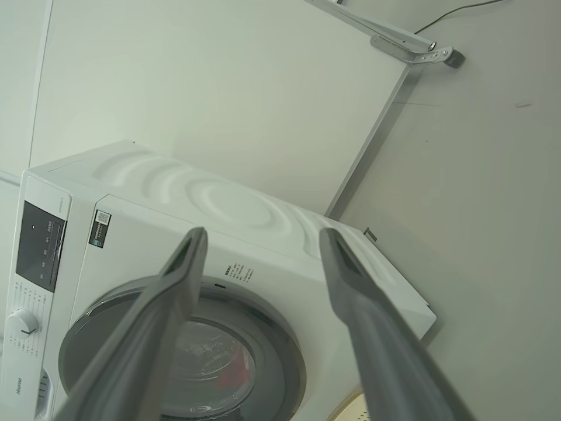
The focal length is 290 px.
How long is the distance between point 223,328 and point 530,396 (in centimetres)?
45.8

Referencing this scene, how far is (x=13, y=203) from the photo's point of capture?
0.905 m

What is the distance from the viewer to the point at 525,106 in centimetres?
53.8

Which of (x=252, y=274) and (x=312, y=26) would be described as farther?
(x=312, y=26)

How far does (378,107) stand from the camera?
1022mm

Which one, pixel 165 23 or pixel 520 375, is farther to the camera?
pixel 165 23

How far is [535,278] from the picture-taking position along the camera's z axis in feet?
1.459

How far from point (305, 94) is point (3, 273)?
1.318 m

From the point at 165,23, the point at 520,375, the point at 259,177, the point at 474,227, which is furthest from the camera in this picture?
the point at 259,177

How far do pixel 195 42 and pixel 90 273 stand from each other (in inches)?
28.85

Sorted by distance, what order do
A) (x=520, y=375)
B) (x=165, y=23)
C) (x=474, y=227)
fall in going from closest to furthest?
(x=520, y=375) → (x=474, y=227) → (x=165, y=23)

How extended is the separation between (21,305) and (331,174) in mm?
960

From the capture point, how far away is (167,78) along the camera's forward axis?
0.888m

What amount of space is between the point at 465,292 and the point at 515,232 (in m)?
0.134

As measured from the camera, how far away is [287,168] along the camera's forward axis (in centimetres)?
106.2

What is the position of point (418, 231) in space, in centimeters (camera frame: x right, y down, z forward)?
(33.0, 5.1, 72.2)

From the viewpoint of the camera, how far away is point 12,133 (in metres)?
0.828

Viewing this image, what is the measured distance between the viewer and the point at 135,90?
885 millimetres

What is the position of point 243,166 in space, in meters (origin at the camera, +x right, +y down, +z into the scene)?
(-0.133, -0.155, 1.036)

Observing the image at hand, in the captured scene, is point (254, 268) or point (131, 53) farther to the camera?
point (131, 53)

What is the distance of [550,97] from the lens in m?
0.497

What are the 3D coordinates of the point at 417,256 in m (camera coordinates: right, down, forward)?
(0.320, 0.109, 0.702)

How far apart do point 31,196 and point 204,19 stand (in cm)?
66.3
